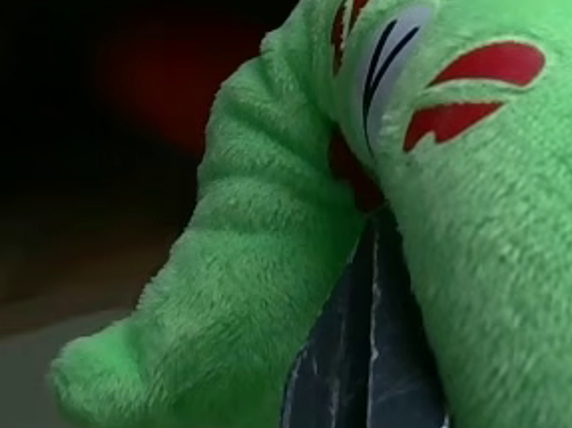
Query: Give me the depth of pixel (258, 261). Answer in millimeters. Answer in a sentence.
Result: Looking through the camera, pixel (258, 261) is about 109mm away.
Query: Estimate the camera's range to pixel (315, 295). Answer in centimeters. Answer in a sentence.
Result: Pixel (315, 295) appears at a camera distance of 10.8cm.
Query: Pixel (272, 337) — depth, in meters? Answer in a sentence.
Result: Looking through the camera, pixel (272, 337) is about 0.107m away.
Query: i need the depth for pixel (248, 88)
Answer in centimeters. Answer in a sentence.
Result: The distance from the camera to pixel (248, 88) is 12.3cm.
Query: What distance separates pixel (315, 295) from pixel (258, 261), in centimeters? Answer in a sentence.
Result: Going straight from pixel (315, 295) to pixel (258, 261) covers 0.9cm.
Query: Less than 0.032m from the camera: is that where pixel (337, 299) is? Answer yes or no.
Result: No.
